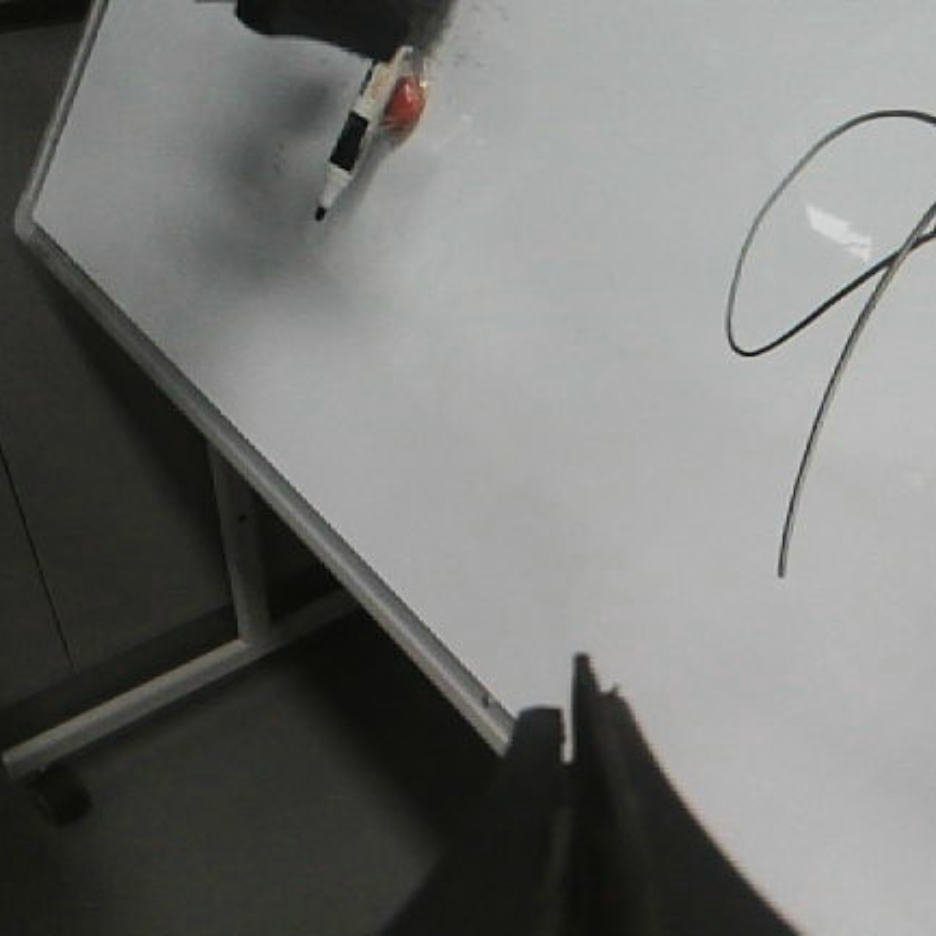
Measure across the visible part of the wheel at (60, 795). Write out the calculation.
Physical size ≈ 6.8 cm
Endpoints: (43, 770), (77, 820)
Apparent size = √((77 - 43)² + (820 - 770)²) = 60 px
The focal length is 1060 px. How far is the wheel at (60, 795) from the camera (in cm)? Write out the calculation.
Depth = focal length × physical size / apparent size = 1060 × 6.8 / 60 = 120.1 cm
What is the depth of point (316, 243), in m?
0.594
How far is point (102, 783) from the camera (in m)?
1.232
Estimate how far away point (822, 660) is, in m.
0.396
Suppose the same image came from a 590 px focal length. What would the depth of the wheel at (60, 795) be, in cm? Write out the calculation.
Depth = focal length × physical size / apparent size = 590 × 6.8 / 60 = 66.9 cm
